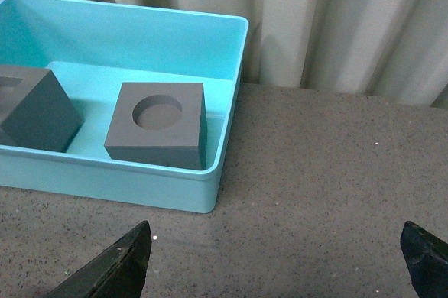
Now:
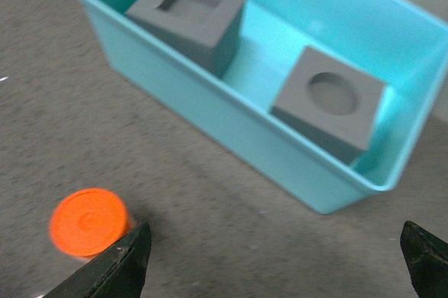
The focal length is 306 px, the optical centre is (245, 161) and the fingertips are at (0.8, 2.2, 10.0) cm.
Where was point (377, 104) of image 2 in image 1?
[200, 102]
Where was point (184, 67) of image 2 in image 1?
[4, 154]
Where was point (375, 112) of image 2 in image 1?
[201, 109]
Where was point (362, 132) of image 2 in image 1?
[191, 131]
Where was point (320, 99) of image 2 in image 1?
[151, 121]
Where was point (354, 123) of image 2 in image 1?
[182, 128]
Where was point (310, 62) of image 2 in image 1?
[130, 95]
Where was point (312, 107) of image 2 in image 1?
[141, 132]
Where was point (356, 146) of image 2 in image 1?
[189, 145]
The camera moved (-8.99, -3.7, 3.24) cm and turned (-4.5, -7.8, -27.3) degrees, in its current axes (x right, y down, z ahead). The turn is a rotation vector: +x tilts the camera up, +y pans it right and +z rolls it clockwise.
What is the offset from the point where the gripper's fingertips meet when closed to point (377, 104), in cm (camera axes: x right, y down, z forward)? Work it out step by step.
Same point in image 1: (200, 102)
Lens distortion: small
Corrected for the turn = (200, 102) rotated by (4.5, 7.8, 27.3) degrees = (278, 73)
Shift in x = 278 − 377 = -99 px
Pixels from centre = 278 − 245 = 33 px
Depth = (focal length × move right − pixels from centre × move ahead) / shift = (306 × (-8.99) − 33 × 3.24) / (-99) = (-2750.94 − 106.92) / (-99) = -2857.86 / (-99) = 28.9 cm
Right of the camera = (x − centre x) × depth / focal length = (377 − 245) × 28.9 / 306 = 12.5 cm
Down from the camera = (y − centre y) × depth / focal length = (104 − 161) × 28.9 / 306 = -5.4 cm
From the fingertips = (right, down, depth) − fingertips = (12.5, -5.4, 28.9) − (0.8, 2.2, 10.0) = (11.7, -7.6, 18.9) cm
Is that point where the fingertips would close? no
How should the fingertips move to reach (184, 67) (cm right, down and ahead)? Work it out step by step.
Same point in image 1: (4, 154)
Lens distortion: small
Corrected for the turn = (4, 154) rotated by (4.5, 7.8, 27.3) degrees = (93, 39)
Shift in x = 93 − 184 = -91 px
Pixels from centre = 93 − 245 = -152 px
Depth = (focal length × move right − pixels from centre × move ahead) / shift = (306 × (-8.99) − (-152) × 3.24) / (-91) = (-2750.94 − (-492.48)) / (-91) = -2258.46 / (-91) = 24.8 cm
Right of the camera = (x − centre x) × depth / focal length = (184 − 245) × 24.8 / 306 = -4.9 cm
Down from the camera = (y − centre y) × depth / focal length = (67 − 161) × 24.8 / 306 = -7.6 cm
From the fingertips = (right, down, depth) − fingertips = (-4.9, -7.6, 24.8) − (0.8, 2.2, 10.0) = (-5.7, -9.8, 14.8) cm
Is that point where the fingertips would close? no
